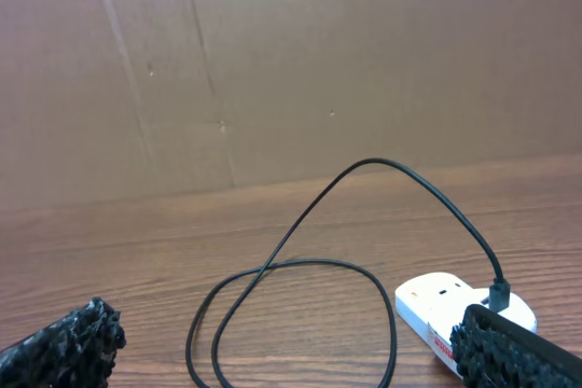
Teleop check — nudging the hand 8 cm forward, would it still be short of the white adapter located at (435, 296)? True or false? true
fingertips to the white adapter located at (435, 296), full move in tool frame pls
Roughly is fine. 12 cm right / 14 cm down / 17 cm forward
